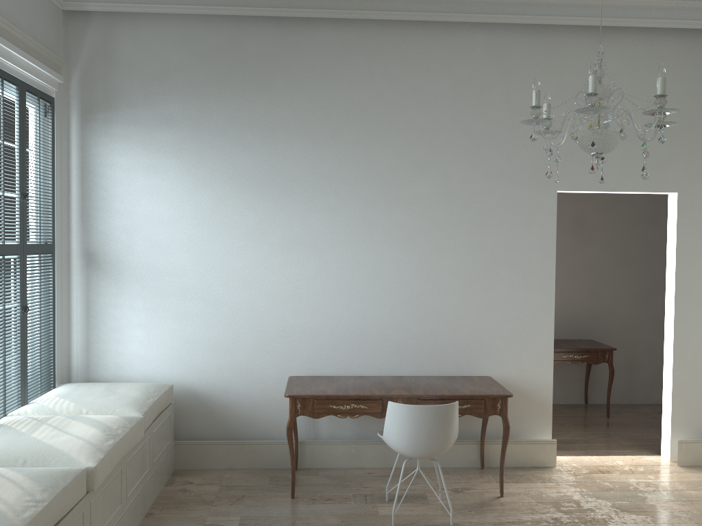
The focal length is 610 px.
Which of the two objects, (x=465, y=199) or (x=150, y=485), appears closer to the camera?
(x=150, y=485)

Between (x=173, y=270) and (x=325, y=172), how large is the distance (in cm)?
128

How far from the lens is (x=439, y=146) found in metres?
4.38

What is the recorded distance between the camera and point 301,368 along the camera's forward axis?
4.38 metres

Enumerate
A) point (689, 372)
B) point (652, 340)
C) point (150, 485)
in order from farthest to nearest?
point (652, 340), point (689, 372), point (150, 485)

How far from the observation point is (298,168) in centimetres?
433

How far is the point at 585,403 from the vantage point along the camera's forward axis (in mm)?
6108

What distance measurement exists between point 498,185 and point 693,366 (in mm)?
1992

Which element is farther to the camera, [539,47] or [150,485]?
[539,47]

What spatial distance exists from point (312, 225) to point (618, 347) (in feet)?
12.0

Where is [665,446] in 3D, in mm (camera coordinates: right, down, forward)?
(2377, 1387, 4598)

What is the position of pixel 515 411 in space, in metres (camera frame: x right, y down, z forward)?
(1.21, 1.10, 4.47)

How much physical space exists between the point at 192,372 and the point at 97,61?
2.28 meters

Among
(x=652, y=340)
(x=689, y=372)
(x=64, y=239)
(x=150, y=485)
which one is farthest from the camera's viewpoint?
(x=652, y=340)

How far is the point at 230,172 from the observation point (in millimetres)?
4310

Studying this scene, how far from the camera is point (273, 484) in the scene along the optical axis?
402 cm

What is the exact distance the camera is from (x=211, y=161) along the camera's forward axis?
430 cm

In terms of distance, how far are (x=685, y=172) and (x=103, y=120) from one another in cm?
421

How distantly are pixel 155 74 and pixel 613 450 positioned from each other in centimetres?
445

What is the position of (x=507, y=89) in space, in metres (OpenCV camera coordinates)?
(1.13, -1.25, 4.39)

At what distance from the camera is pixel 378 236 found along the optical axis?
438cm

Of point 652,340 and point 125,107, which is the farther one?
point 652,340

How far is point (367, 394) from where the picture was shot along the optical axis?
3790 millimetres
